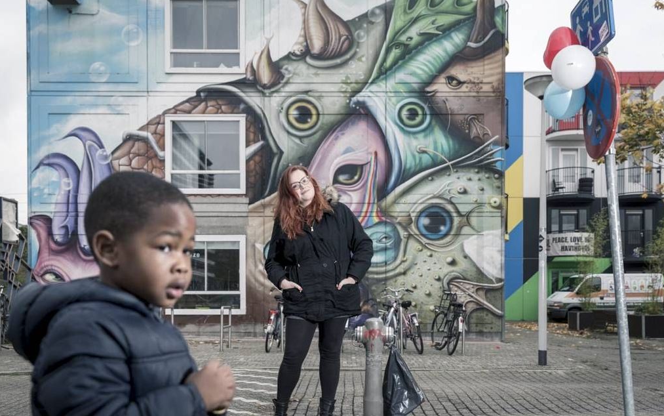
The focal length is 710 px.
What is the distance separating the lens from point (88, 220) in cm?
177

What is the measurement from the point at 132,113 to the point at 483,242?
9.54 m

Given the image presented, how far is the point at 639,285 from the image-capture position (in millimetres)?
26843

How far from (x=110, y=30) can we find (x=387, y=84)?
7.24 metres

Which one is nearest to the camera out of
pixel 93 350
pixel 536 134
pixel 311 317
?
pixel 93 350

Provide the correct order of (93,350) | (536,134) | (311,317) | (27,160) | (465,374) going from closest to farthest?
1. (93,350)
2. (311,317)
3. (465,374)
4. (27,160)
5. (536,134)

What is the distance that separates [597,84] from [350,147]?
44.1 feet

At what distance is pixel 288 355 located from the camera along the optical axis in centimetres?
516

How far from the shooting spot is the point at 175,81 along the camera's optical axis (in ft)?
59.6

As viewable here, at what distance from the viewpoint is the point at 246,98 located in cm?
1821

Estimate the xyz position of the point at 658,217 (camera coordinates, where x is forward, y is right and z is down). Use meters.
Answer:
(35.66, 16.48, 0.48)

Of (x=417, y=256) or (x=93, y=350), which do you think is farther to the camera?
(x=417, y=256)

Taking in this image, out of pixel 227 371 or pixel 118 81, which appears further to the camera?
pixel 118 81

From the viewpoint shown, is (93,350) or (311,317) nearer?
(93,350)

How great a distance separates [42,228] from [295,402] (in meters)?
12.8

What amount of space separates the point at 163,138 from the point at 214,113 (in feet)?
4.70

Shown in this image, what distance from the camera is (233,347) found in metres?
15.5

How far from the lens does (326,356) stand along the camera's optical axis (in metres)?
5.18

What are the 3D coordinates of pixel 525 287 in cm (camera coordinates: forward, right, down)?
(3099, 848, 346)

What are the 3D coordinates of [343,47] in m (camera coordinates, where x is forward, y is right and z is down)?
(18.28, 0.31, -4.14)

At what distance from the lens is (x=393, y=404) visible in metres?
5.34

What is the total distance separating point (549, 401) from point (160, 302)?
22.4ft

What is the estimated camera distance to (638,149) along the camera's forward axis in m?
14.6
